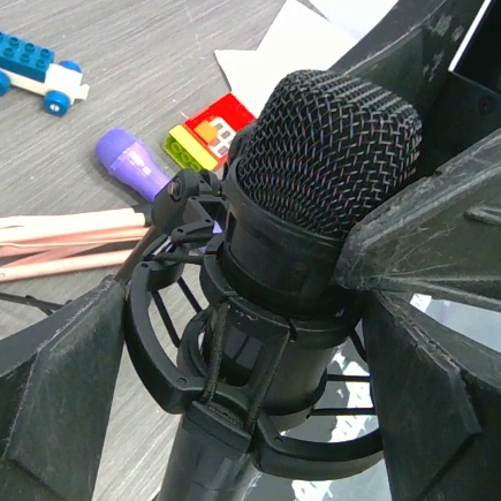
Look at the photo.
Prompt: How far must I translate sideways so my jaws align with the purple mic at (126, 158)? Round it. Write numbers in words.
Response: five inches to the left

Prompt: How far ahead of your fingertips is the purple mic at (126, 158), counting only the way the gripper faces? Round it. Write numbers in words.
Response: twelve inches

